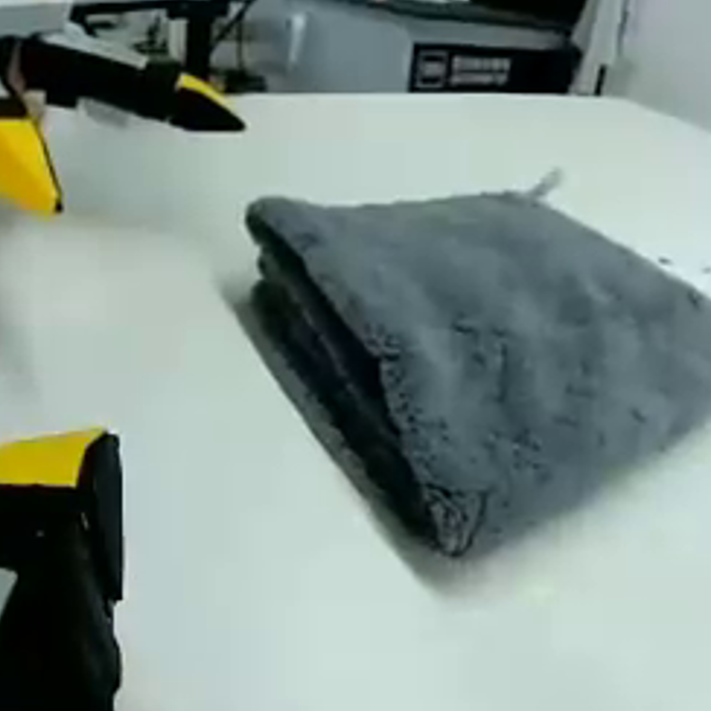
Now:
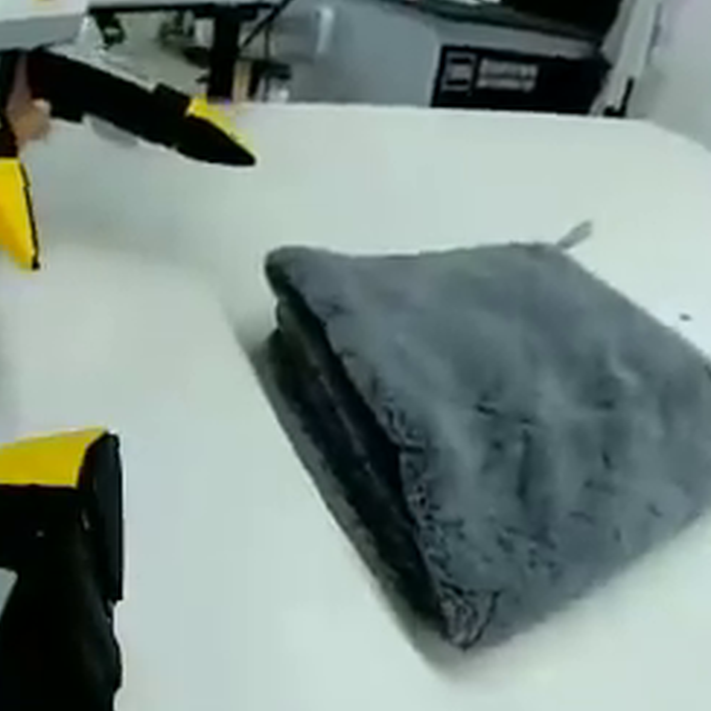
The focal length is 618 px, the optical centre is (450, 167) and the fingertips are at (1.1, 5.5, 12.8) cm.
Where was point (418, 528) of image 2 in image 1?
[402, 435]
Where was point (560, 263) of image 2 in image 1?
[533, 208]
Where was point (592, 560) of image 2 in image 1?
[578, 462]
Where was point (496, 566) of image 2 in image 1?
[482, 467]
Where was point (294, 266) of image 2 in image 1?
[272, 212]
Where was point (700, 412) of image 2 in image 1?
[677, 324]
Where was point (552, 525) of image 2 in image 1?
[534, 428]
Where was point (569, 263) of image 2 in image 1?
[542, 208]
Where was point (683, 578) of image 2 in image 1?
[674, 495]
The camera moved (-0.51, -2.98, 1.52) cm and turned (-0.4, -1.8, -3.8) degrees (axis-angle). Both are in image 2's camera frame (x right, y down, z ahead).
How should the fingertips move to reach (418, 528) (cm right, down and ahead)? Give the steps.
Match in image 1: (402, 435)
Lens distortion: too large to triangulate
Estimated depth ≈ 17.0 cm
Right of the camera ≈ -1.0 cm
Down from the camera ≈ 11.3 cm
Offset = (right, down, depth) − fingertips = (-1.0, 11.3, 17.0) − (1.1, 5.5, 12.8) = (-2.1, 5.8, 4.2) cm
Would closing now pinch that exact spot? no
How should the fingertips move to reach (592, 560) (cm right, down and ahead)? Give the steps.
Match in image 1: (578, 462)
Lens distortion: too large to triangulate
Estimated depth ≈ 17.3 cm
Right of the camera ≈ 4.8 cm
Down from the camera ≈ 13.2 cm
Offset = (right, down, depth) − fingertips = (4.8, 13.2, 17.3) − (1.1, 5.5, 12.8) = (3.7, 7.7, 4.5) cm
Would closing now pinch that exact spot? no
